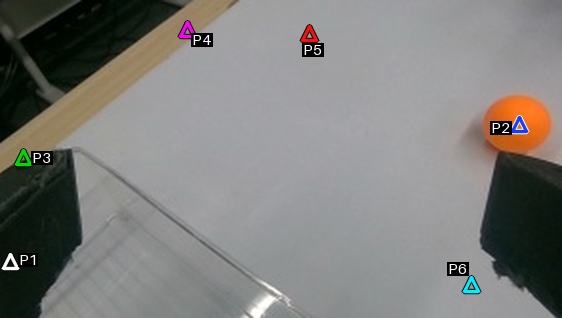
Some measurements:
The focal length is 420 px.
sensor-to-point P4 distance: 51.9 centimeters.
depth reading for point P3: 41.0 centimeters.
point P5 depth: 44.4 centimeters.
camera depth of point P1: 5.9 centimeters.
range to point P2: 28.6 centimeters.
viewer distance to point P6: 25.8 centimeters.
